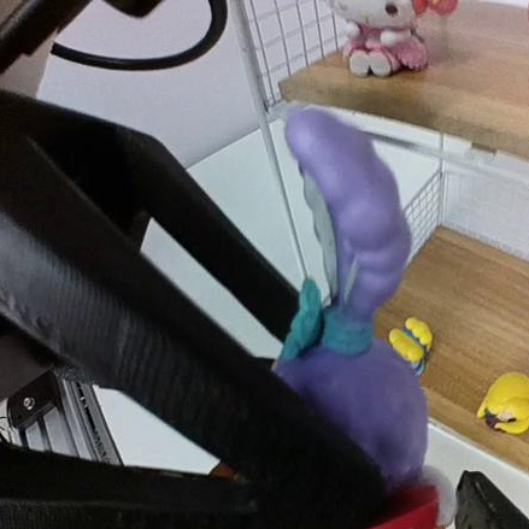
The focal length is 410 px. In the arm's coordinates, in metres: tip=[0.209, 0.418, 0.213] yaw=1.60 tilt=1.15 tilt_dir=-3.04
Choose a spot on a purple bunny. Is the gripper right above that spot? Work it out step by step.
Purple bunny: pixel (347, 372)
Where the gripper would land: (323, 500)
Gap right in the image ≈ 0.010 m
Gap up in the image ≈ 0.016 m
Image right, in the arm's axes = (cos(yaw), sin(yaw)) = (cos(1.60), sin(1.60)) = (-0.029, 1.000)
Image up, in the arm's axes = (-sin(yaw), cos(yaw)) = (-1.000, -0.029)
Move = gap right · image right + gap up · image up = 0.010 · (-0.029, 1.000) + 0.016 · (-1.000, -0.029) = (-0.016, 0.010) m
Goal = tip + move = (0.209, 0.418) + (-0.016, 0.010) = (0.193, 0.428) m
Distance to move = √((-0.016)² + 0.010²) = 0.019 m
Lined up (within 0.02 m)? 0.019 < 0.02, so yes
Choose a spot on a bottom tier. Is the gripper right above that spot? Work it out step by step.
Bottom tier: pixel (499, 313)
Where the gripper would land: (323, 500)
Gap right in the image ≈ 0.127 m
Gap up in the image ≈ 0.181 m
Image right, in the arm's axes = (cos(yaw), sin(yaw)) = (cos(1.60), sin(1.60)) = (-0.029, 1.000)
Image up, in the arm's axes = (-sin(yaw), cos(yaw)) = (-1.000, -0.029)
Move = gap right · image right + gap up · image up = 0.127 · (-0.029, 1.000) + 0.181 · (-1.000, -0.029) = (-0.185, 0.122) m
Goal = tip + move = (0.209, 0.418) + (-0.185, 0.122) = (0.024, 0.540) m
Distance to move = √((-0.185)² + 0.122²) = 0.222 m
Lined up (within 0.02 m)? 0.222 ≥ 0.02, so no
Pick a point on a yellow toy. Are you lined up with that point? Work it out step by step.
Yellow toy: pixel (510, 404)
Where the gripper would land: (323, 500)
Gap right in the image ≈ 0.099 m
Gap up in the image ≈ 0.077 m
Image right, in the arm's axes = (cos(yaw), sin(yaw)) = (cos(1.60), sin(1.60)) = (-0.029, 1.000)
Image up, in the arm's axes = (-sin(yaw), cos(yaw)) = (-1.000, -0.029)
Move = gap right · image right + gap up · image up = 0.099 · (-0.029, 1.000) + 0.077 · (-1.000, -0.029) = (-0.080, 0.097) m
Goal = tip + move = (0.209, 0.418) + (-0.080, 0.097) = (0.129, 0.515) m
Distance to move = √((-0.080)² + 0.097²) = 0.126 m
Lined up (within 0.02 m)? 0.126 ≥ 0.02, so no
